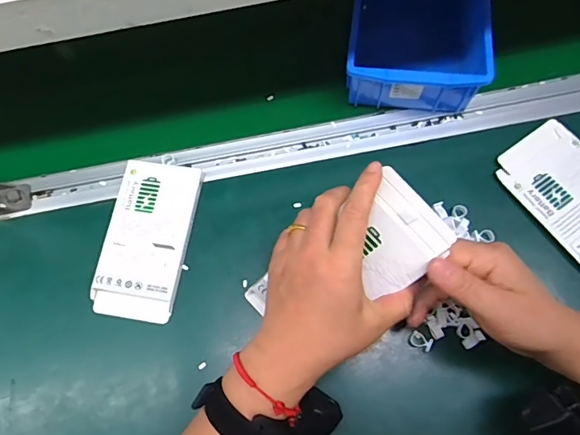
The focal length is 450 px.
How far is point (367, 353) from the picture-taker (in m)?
0.409

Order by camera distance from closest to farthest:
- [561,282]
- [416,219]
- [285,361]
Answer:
1. [285,361]
2. [416,219]
3. [561,282]

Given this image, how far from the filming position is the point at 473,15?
48.2cm

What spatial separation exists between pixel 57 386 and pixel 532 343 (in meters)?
0.388

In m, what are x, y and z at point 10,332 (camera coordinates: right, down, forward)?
(-0.264, 0.108, 0.414)

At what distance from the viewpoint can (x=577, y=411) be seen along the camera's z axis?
1.077ft

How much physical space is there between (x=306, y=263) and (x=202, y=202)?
17.8cm

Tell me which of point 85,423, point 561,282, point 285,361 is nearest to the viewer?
point 285,361

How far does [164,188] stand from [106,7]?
0.184 meters

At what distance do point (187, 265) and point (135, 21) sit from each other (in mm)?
218

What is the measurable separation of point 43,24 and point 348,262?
0.840ft

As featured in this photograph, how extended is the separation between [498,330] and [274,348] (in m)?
0.152

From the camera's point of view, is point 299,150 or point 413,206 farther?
point 299,150

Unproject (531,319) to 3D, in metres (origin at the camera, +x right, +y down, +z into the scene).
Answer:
(0.160, 0.068, 0.308)

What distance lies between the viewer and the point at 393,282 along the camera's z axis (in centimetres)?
34.1

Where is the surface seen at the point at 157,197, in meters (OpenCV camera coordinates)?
(-0.131, -0.020, 0.442)

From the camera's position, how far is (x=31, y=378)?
400 millimetres

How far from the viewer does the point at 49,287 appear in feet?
1.403

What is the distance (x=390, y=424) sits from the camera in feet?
1.292

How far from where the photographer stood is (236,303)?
418 millimetres

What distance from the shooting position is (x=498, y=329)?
31.2 centimetres

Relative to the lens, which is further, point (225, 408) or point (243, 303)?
point (243, 303)

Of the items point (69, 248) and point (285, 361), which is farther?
point (69, 248)
